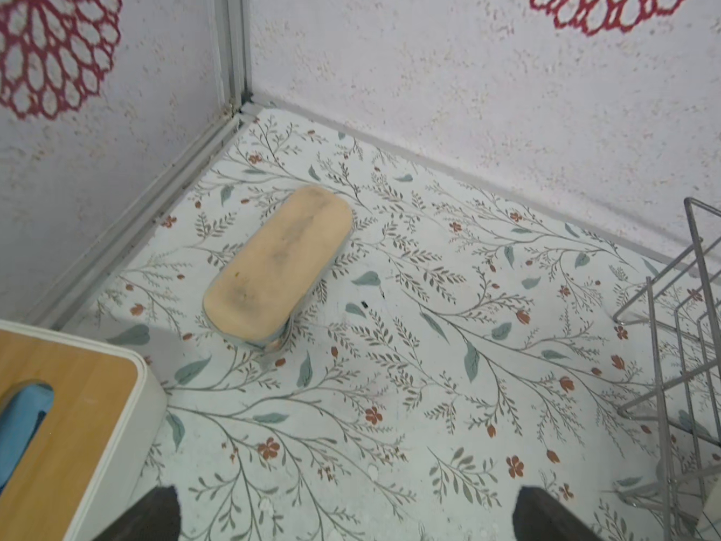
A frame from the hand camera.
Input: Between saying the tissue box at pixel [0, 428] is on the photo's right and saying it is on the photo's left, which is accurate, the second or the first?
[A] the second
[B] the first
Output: A
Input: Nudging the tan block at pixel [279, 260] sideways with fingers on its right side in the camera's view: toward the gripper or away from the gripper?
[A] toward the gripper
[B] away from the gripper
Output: B
